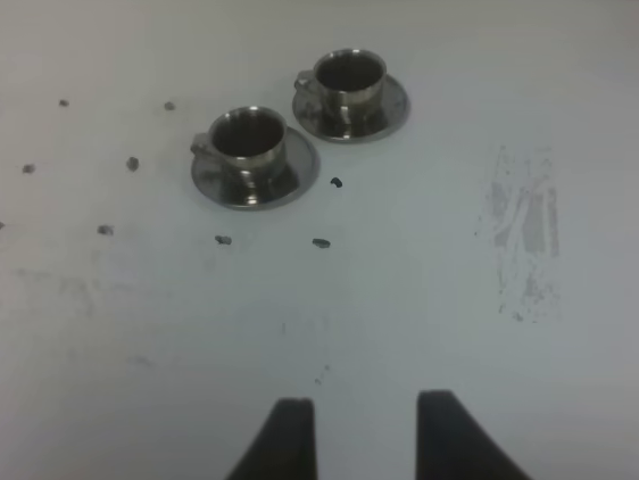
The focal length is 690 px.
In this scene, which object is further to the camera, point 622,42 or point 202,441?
point 622,42

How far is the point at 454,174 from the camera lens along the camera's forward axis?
1.711ft

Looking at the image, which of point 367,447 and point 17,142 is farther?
point 17,142

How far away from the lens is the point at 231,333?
438 mm

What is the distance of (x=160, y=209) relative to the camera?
51.9cm

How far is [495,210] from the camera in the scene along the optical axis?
49.3 cm

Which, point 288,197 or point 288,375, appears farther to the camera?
point 288,197

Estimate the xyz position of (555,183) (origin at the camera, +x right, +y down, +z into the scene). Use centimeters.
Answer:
(17.3, -4.1, 50.7)

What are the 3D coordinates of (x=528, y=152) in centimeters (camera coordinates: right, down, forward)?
(16.0, -6.7, 53.1)

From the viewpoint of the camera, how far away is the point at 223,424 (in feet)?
1.301

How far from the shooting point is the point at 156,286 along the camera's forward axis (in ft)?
1.540

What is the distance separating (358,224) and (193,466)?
0.658 feet

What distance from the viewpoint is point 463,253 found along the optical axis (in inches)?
18.43

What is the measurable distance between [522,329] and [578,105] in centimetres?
23.4

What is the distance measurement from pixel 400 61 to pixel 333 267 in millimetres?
247

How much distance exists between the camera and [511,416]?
0.385 m

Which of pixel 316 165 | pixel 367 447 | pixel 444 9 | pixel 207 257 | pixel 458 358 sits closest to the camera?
pixel 367 447

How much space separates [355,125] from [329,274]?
0.477ft

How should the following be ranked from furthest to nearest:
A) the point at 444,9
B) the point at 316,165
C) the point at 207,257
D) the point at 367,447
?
the point at 444,9, the point at 316,165, the point at 207,257, the point at 367,447

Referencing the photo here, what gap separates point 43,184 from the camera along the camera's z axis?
0.546m

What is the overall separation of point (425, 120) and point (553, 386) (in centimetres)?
25.5

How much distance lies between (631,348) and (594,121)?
0.708ft

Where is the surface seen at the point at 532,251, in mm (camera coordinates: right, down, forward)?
(143, 8, 464)
